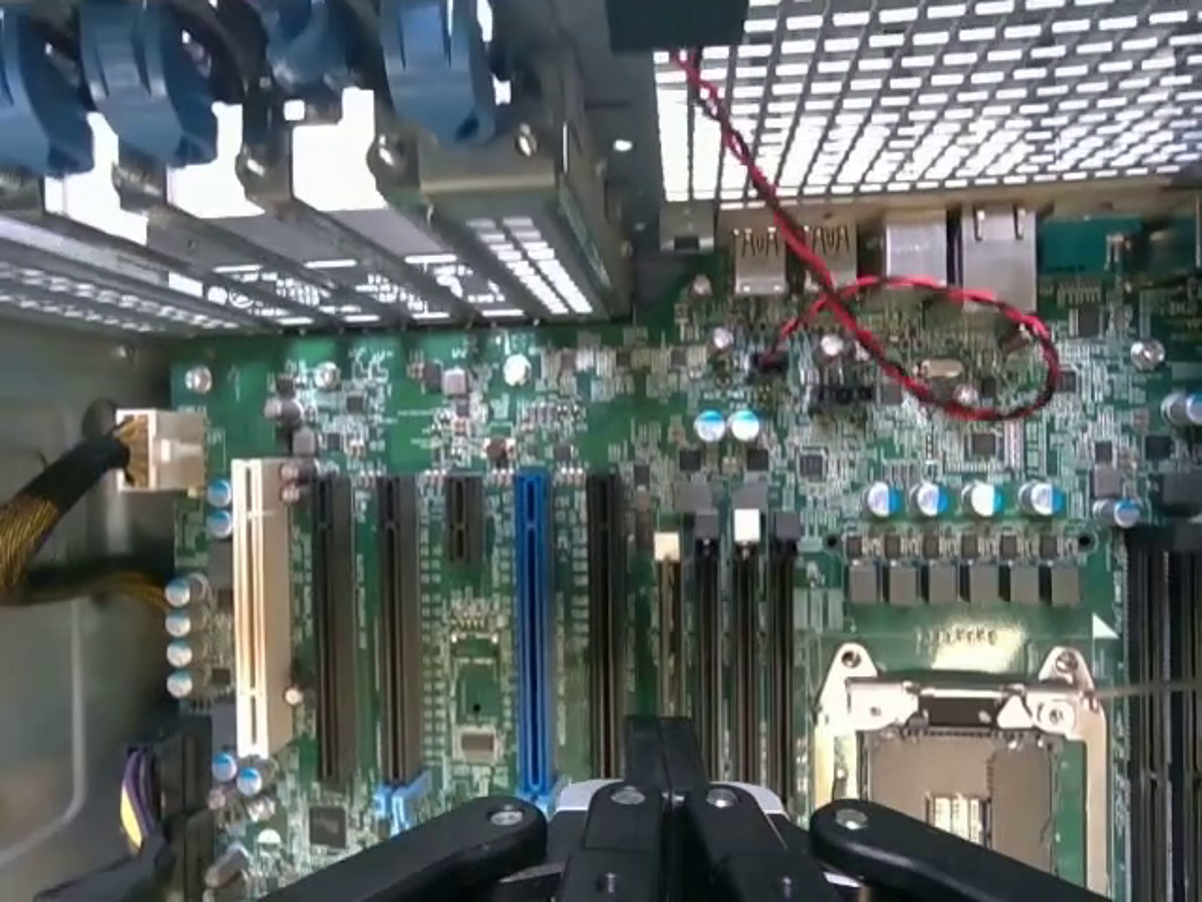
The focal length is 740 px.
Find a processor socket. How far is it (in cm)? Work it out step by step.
Location: (958, 750)
Edges: (813, 763), (1106, 770)
Span in the image = √((1106 - 813)² + (770 - 763)²) = 293 px
Actual span ≈ 7.7 cm
Depth = focal length · actual span / span in the image = 740 · 7.7 / 293 = 19.4 cm
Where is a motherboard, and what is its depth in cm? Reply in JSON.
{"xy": [474, 545], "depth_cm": 21.1}
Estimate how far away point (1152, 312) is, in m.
0.196
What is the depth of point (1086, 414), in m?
0.198
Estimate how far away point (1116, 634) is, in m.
0.197
